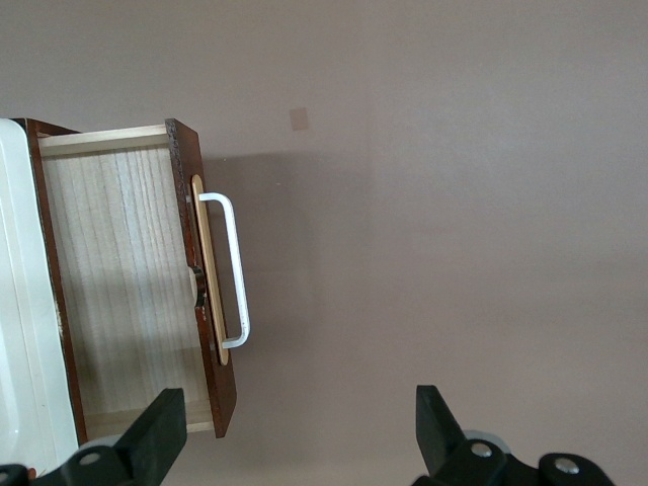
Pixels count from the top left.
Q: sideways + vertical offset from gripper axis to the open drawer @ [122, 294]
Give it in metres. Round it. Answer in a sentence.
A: To center the open drawer @ [122, 294] on the tool axis, the gripper moves 0.21 m to the left and 0.04 m down.
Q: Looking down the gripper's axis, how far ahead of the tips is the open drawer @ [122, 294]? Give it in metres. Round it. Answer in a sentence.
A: The axial distance from the jaws to the open drawer @ [122, 294] is 0.27 m.
